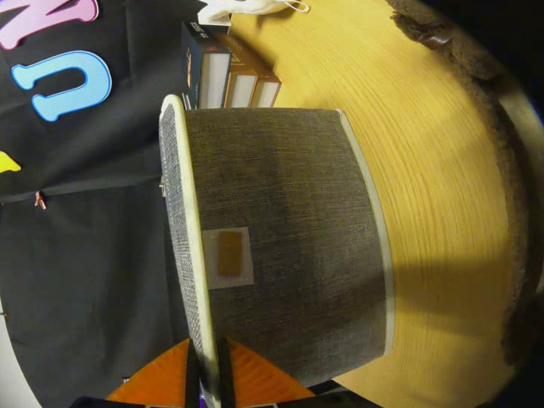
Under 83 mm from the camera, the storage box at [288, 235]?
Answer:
Nope
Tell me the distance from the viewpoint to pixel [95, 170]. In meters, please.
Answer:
About 0.901 m.
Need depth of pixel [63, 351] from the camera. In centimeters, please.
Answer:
Pixel [63, 351] sits about 63.5 cm away.
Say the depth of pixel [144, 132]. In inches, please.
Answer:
Looks like 32.2 in.
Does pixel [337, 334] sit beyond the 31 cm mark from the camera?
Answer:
Nope
